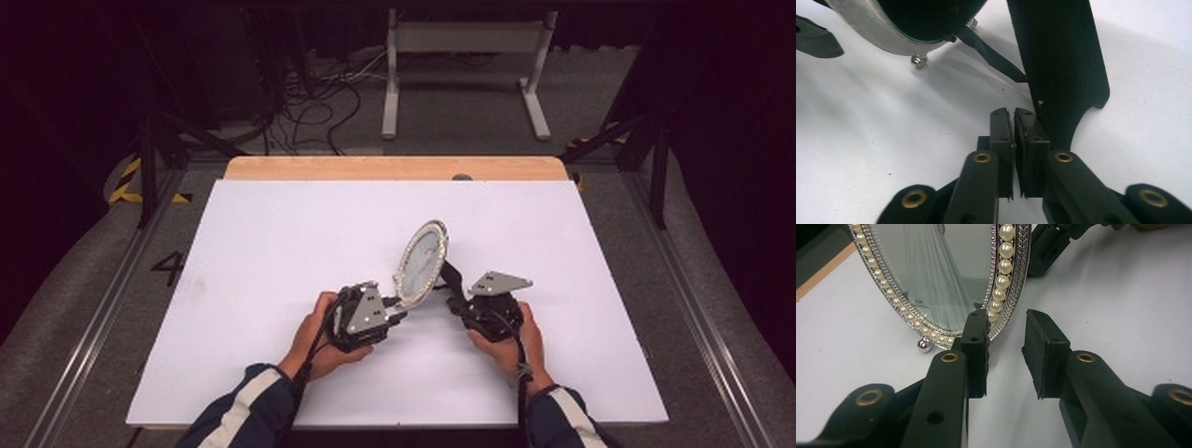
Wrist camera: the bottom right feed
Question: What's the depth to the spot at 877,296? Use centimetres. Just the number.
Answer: 24

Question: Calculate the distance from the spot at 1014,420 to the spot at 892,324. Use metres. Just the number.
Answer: 0.16

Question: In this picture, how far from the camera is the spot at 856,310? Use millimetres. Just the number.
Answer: 239

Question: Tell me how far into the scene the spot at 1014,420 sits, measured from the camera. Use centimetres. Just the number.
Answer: 13

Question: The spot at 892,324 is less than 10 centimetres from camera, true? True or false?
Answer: false

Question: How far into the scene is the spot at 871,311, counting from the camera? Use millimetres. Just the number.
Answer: 231

